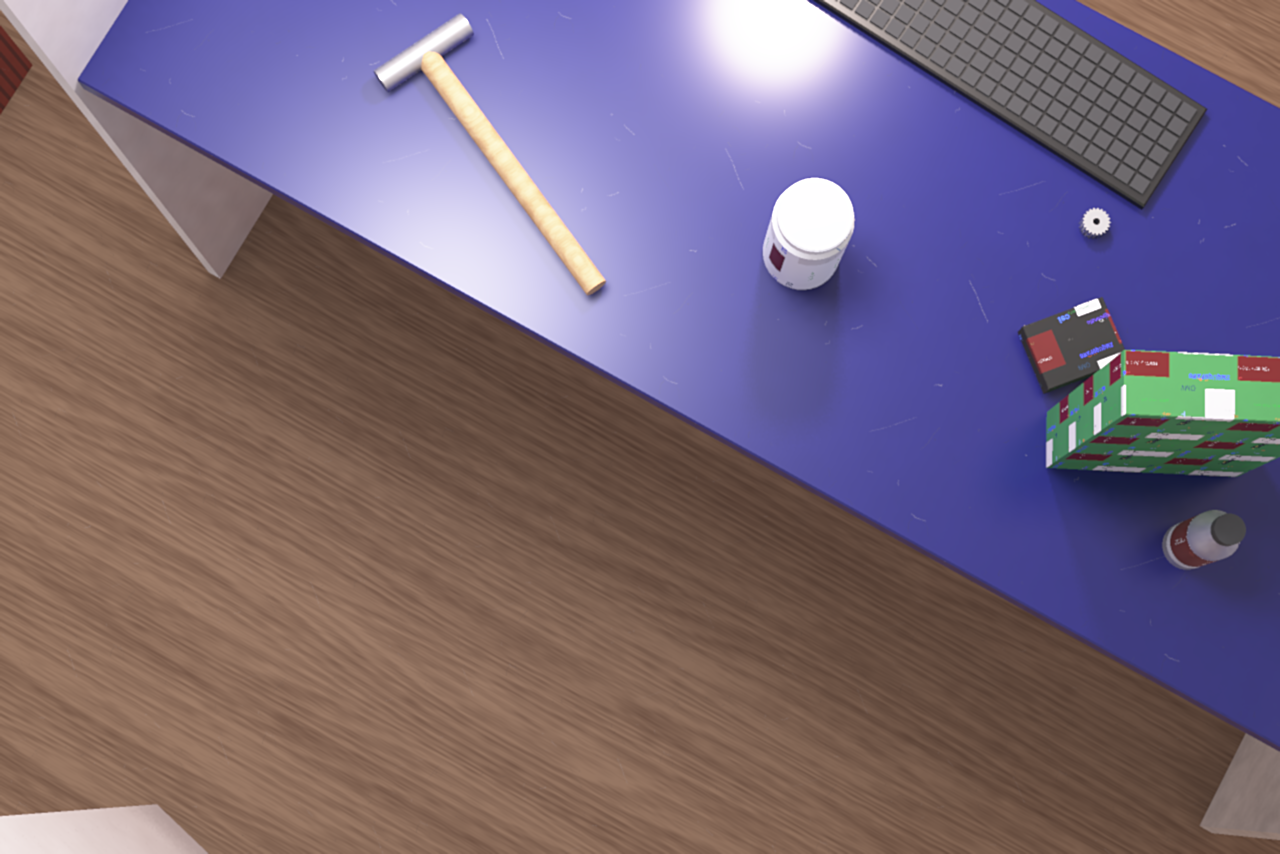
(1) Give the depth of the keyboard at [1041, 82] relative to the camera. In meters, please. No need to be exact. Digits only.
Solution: 2.1
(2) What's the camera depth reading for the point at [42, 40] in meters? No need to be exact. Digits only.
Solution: 1.9
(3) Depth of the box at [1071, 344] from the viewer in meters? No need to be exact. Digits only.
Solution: 2.0
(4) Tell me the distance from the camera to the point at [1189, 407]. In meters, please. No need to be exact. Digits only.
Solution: 1.7
